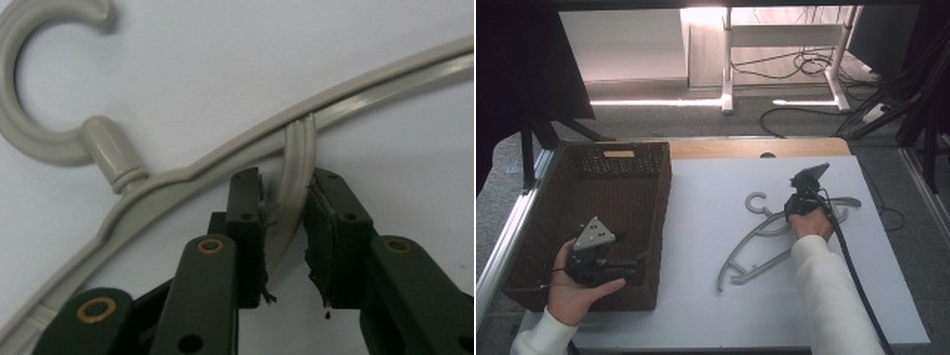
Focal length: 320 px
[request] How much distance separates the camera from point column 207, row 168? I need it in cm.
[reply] 9.8
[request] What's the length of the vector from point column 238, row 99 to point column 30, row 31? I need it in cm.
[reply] 8.5
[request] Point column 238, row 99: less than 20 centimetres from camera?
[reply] Yes
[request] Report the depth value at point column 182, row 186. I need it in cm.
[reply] 10.9
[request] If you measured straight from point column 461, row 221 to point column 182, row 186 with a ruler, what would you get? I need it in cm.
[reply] 9.2
